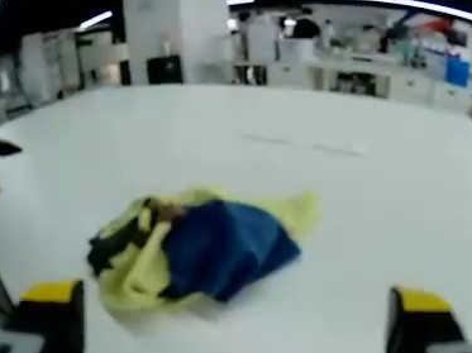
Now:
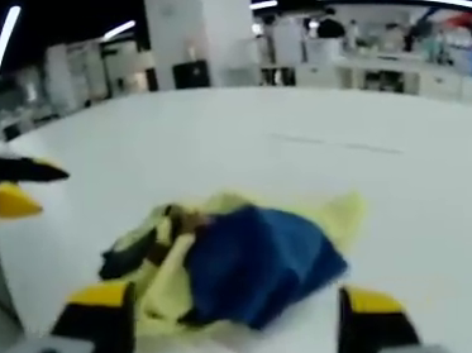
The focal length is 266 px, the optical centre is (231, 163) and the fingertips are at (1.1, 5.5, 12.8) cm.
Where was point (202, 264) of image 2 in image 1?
[177, 247]
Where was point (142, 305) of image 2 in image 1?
[126, 283]
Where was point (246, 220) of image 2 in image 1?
[214, 212]
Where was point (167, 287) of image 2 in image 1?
[149, 266]
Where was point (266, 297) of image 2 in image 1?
[229, 276]
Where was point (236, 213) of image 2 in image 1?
[205, 205]
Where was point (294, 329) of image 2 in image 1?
[253, 303]
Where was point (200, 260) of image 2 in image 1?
[176, 244]
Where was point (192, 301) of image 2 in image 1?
[170, 278]
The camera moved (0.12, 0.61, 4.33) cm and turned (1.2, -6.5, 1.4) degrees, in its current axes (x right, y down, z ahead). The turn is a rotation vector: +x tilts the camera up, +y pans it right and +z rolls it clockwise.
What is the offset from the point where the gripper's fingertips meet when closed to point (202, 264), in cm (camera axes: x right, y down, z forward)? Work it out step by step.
Same point in image 1: (177, 247)
Lens distortion: small
Without the rotation = (177, 247) rotated by (-1.2, 6.5, -1.4) degrees = (210, 253)
Shift in y = 253 - 264 = -11 px
Pixels from centre = 253 - 163 = 90 px
Depth = (focal length · move down - pixels from centre · move ahead) / shift = (266 · 0.61 - 90 · 4.33) / (-11) = (162.26 - 389.7) / (-11) = -227.44 / (-11) = 20.7 cm
Right of the camera ≈ -2.4 cm
Down from the camera ≈ 8.3 cm
Offset = (right, down, depth) - fingertips = (-2.4, 8.3, 20.7) - (1.1, 5.5, 12.8) = (-3.5, 2.8, 7.9) cm
Between the fingers? no
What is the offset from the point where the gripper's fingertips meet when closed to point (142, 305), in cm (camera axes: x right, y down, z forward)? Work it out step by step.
Same point in image 1: (126, 283)
Lens distortion: too large to triangulate
Estimated depth ≈ 17.8 cm
Right of the camera ≈ -7.0 cm
Down from the camera ≈ 11.1 cm
Offset = (right, down, depth) - fingertips = (-7.0, 11.1, 17.8) - (1.1, 5.5, 12.8) = (-8.1, 5.6, 5.0) cm
Between the fingers? no
